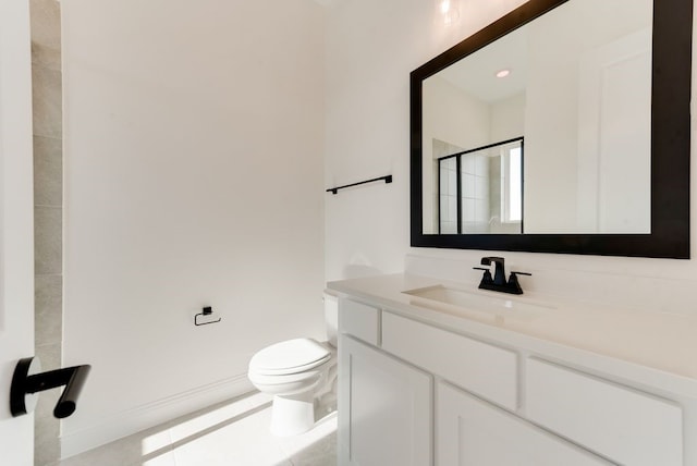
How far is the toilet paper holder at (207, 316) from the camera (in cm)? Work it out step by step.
Opposite edges: (193, 318), (221, 318)
True size ≈ 17.0 cm
Size in pixels = 221 − 193 = 28 px
Focal length ≈ 290 px
Distance = focal length × true size / size in pixels = 290 × 17.0 / 28 = 176.1 cm
